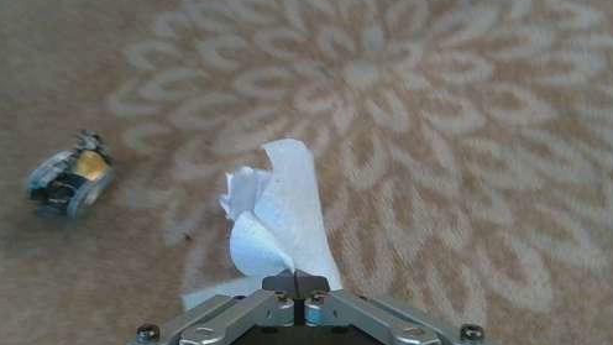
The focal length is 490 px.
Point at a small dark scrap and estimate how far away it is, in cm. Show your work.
Position in the image: (71, 181)
Edge pixels: (36, 206), (106, 153)
Span in the image = √((106 - 36)² + (206 - 153)²) = 88 px
True span ≈ 6.5 cm
Distance from the camera = focal length × true span / span in the image = 490 × 6.5 / 88 = 36.2 cm
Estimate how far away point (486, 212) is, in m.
0.353
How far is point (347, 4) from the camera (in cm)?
46.4
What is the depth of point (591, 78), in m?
0.394
